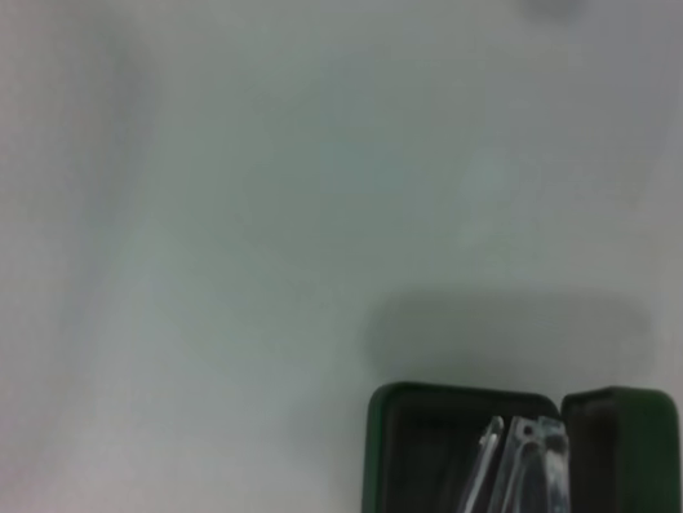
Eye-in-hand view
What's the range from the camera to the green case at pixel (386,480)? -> ~27.1 cm
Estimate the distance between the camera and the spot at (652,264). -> ~33.7 cm
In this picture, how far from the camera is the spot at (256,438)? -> ~27.6 cm
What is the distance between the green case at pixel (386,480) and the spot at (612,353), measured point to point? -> ~11.5 cm
